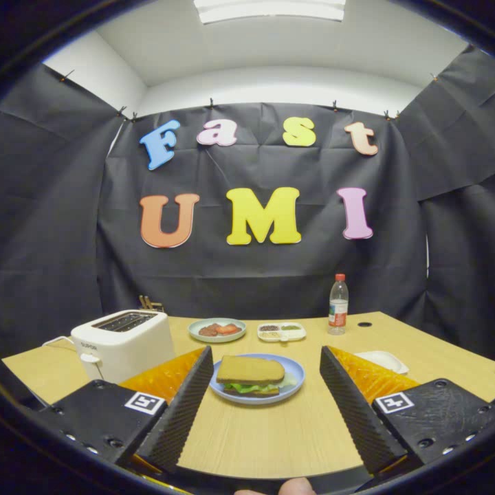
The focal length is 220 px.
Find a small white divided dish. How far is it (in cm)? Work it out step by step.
Location: (281, 332)
Edge pixels: (256, 332), (306, 332)
Span in pixels = 306 - 256 = 50 px
Physical span ≈ 16.6 cm
Distance = focal length · physical span / span in pixels = 220 · 16.6 / 50 = 73.0 cm
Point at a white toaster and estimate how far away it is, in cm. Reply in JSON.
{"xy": [122, 342], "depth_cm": 22.3}
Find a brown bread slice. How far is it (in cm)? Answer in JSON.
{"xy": [249, 370], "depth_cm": 36.5}
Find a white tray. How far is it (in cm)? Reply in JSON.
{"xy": [382, 359], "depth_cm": 41.7}
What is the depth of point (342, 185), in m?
1.067
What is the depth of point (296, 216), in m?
1.060
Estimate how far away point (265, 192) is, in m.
1.055
